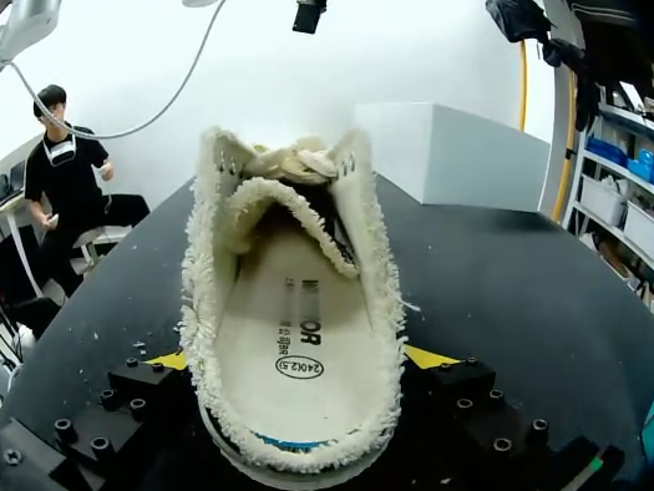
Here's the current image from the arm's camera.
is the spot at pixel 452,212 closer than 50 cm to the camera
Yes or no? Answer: yes
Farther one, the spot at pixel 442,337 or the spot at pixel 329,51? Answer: the spot at pixel 329,51
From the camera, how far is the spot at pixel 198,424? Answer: ~7.7 cm
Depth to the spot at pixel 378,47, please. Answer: ~112.1 cm
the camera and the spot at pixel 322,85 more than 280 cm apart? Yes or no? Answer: no
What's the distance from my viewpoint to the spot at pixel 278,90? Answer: ~120.3 cm
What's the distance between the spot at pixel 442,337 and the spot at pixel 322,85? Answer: ~140.9 cm
